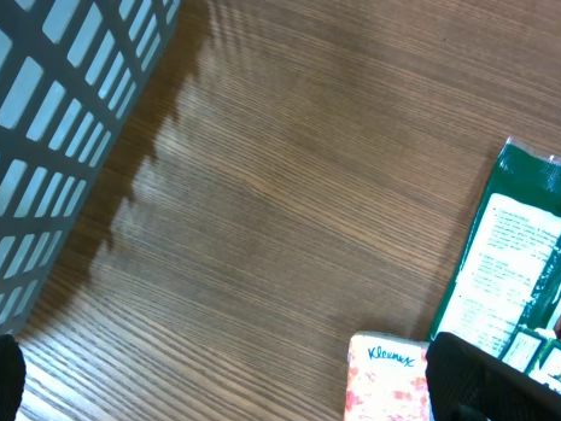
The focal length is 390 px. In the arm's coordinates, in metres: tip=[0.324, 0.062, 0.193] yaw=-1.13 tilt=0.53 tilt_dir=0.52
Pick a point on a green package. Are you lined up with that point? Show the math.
Green package: at (529, 235)
Spot straight below the gripper: (239, 283)
Error right in the picture ≈ 0.208 m
Error up in the picture ≈ 0.038 m
Picture right, in the arm's axes = (cos(yaw), sin(yaw)) = (cos(-1.13), sin(-1.13)) = (0.427, -0.904)
Picture up, in the arm's axes = (-sin(yaw), cos(yaw)) = (0.904, 0.427)
Move = error right × picture right + error up × picture up = 0.208 × (0.427, -0.904) + 0.038 × (0.904, 0.427) = (0.123, -0.172) m
Target = tip + move = (0.324, 0.062) + (0.123, -0.172) = (0.447, -0.110) m
Distance to move = √(0.123² + (-0.172)²) = 0.211 m
Lined up (within 0.02 m)? 0.211 ≥ 0.02, so no
